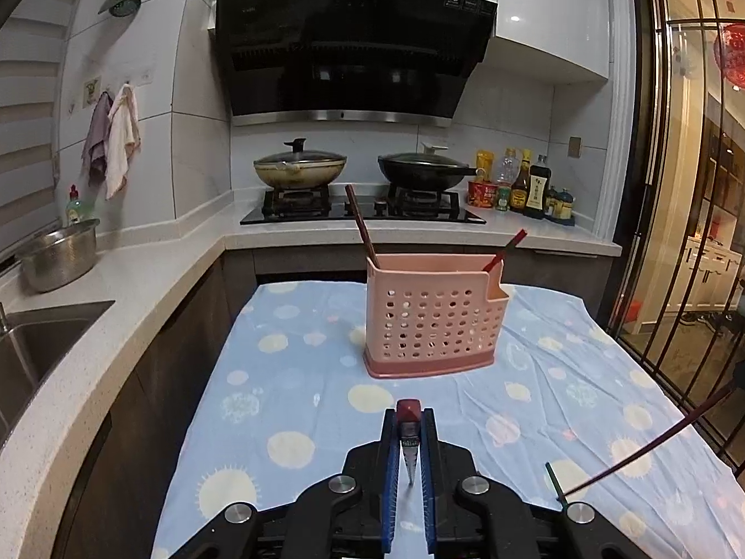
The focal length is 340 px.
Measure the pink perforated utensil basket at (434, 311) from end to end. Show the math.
Actual size ≈ 15.9 cm
Edge pixels: (436, 254), (436, 375)
Size in pixels = 375 - 254 = 121 px
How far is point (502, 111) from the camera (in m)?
1.283
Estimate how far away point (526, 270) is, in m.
1.044
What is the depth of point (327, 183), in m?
1.040
